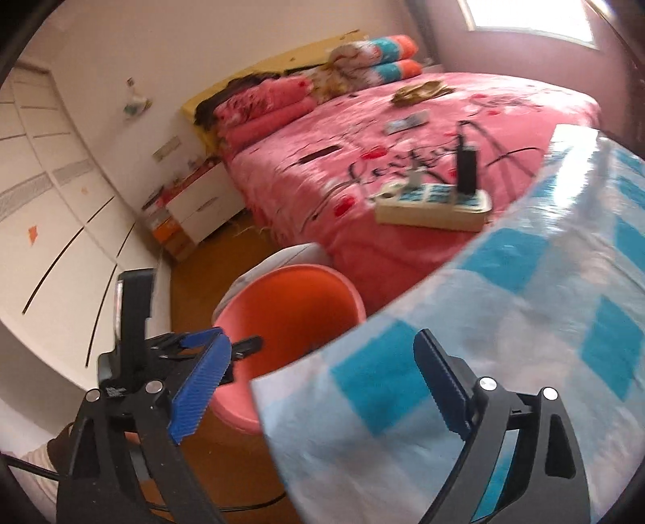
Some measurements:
From the lens, point column 425, row 362 is about 0.097 meters away.
From the lens, point column 458, row 211 is about 0.286 meters away.
From the lens, point column 261, row 315 is about 0.358 meters away.
From the lens, point column 174, row 196 is about 1.429 meters away.
From the lens, point column 515, row 331 is about 0.105 meters away.
From the lens, point column 185, row 277 is about 1.503 meters away.
From the lens, point column 225, row 393 is about 0.258 meters away.
